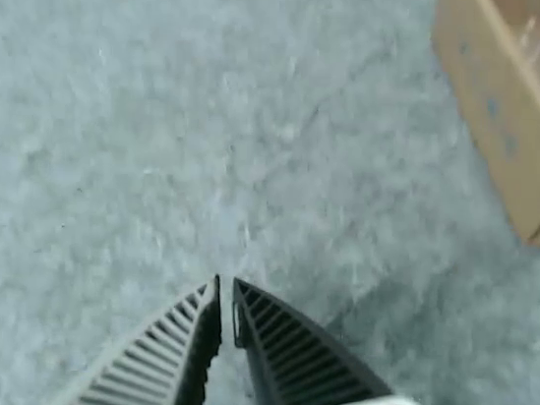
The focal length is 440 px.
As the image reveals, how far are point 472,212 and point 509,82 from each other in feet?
0.181

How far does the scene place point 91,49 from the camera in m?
0.267

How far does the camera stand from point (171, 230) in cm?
19.9

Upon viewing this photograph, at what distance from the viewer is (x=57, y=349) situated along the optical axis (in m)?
0.174

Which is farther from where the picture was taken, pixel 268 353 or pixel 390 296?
pixel 390 296

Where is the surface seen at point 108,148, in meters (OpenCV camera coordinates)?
(-0.082, -0.027, 0.227)

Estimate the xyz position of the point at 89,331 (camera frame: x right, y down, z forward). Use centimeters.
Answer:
(-7.3, 5.2, 17.7)

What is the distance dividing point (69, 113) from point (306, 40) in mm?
138

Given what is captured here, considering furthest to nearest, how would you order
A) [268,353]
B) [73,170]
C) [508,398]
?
[73,170], [508,398], [268,353]

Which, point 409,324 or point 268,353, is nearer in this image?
point 268,353

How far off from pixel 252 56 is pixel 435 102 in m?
0.103

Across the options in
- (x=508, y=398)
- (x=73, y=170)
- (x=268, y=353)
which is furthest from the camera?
(x=73, y=170)

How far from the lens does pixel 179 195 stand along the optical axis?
209 millimetres

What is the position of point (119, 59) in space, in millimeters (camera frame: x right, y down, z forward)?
(-88, -83, 262)

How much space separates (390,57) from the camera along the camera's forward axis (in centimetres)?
24.4

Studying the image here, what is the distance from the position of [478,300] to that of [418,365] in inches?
1.45

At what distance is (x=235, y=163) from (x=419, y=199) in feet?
0.288

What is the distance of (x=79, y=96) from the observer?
24.7 centimetres

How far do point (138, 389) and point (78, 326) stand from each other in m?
0.110

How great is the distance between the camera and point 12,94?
0.250 meters

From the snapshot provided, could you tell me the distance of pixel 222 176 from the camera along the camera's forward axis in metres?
0.213

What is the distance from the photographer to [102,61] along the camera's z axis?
26.1 cm

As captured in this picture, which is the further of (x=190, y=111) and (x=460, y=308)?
(x=190, y=111)
